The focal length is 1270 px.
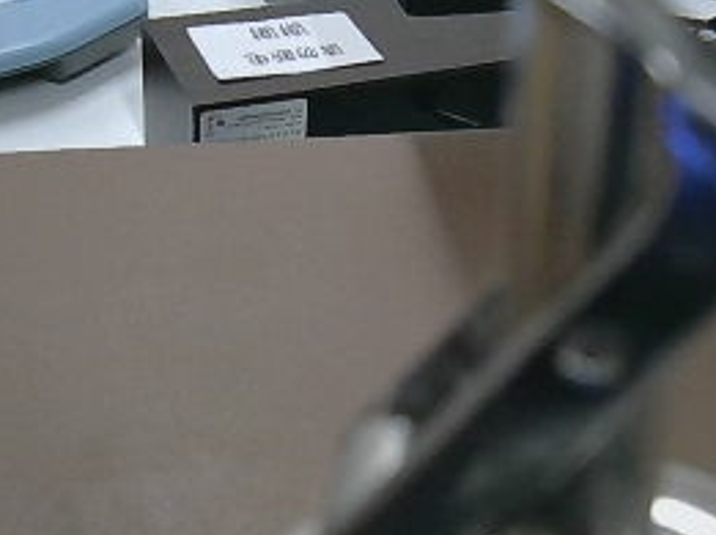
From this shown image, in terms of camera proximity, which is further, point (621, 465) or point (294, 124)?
point (294, 124)

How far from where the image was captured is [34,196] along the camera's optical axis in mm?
427

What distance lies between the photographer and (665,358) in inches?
5.22

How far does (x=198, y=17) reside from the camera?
0.605m

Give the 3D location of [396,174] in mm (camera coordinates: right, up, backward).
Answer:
(14, 33, -454)

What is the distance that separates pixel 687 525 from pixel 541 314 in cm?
6.9

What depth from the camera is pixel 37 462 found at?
1.098ft

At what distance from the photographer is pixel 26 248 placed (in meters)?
0.405

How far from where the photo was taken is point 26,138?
63.4 centimetres

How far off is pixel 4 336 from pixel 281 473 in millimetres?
95

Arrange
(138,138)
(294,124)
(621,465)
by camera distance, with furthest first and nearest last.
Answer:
(138,138), (294,124), (621,465)

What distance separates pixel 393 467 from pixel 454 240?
0.276m

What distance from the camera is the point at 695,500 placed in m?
0.194

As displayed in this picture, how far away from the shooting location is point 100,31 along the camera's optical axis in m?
0.673

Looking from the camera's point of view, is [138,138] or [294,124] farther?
[138,138]

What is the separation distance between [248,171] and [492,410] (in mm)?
314

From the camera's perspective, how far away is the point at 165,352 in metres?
0.372

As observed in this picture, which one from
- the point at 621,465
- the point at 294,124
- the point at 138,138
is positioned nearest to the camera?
the point at 621,465

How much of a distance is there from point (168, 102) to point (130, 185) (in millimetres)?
153

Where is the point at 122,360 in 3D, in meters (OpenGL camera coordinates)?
(-0.068, -0.027, -0.368)

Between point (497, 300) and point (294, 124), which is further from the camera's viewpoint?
point (294, 124)

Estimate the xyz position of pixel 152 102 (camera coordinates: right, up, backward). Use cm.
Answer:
(-9.6, 7.7, -60.5)

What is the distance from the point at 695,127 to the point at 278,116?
44.8cm
